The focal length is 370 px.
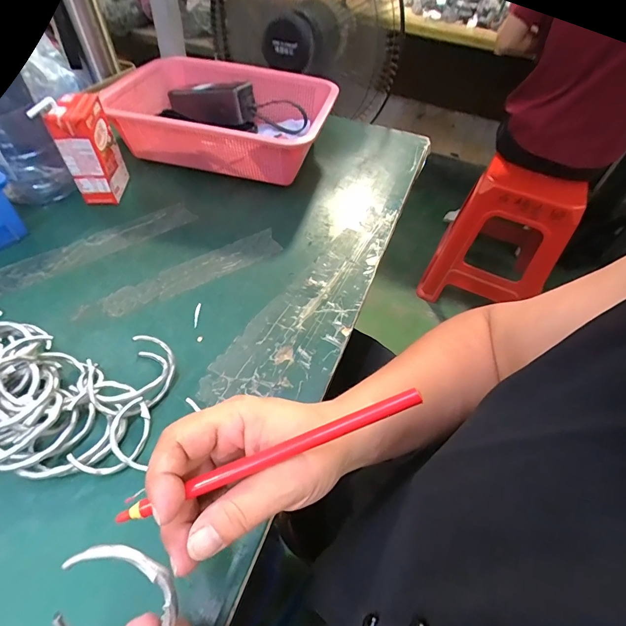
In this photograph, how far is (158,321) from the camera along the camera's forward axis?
0.361 m

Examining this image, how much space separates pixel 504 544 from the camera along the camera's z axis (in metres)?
0.158

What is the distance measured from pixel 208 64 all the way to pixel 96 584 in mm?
673

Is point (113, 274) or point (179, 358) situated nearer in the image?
point (179, 358)

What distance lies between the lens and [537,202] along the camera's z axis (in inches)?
41.14

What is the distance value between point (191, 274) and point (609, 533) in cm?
38.1

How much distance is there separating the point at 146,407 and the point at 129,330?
0.093 meters

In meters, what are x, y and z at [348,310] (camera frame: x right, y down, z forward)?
(0.037, -0.003, 0.385)

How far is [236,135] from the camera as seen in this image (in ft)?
1.469

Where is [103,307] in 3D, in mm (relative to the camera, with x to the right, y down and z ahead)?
(-209, -6, 367)

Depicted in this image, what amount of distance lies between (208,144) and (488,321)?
15.63 inches

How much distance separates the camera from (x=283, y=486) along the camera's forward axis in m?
0.185

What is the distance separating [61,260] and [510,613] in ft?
1.556

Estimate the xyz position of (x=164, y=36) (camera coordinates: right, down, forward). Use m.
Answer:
(-0.226, -0.422, 0.563)

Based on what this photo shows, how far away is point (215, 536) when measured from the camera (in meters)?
0.176

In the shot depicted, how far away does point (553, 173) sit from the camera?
1098 millimetres

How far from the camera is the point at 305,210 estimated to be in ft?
1.638

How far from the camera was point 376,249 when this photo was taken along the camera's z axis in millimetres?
450

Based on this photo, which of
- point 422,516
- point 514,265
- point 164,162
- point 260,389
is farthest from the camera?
point 514,265

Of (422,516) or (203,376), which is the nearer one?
(422,516)

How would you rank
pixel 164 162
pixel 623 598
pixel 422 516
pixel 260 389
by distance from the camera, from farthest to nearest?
pixel 164 162 → pixel 260 389 → pixel 422 516 → pixel 623 598

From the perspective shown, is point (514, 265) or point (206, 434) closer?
point (206, 434)

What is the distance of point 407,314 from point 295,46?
2.974 ft
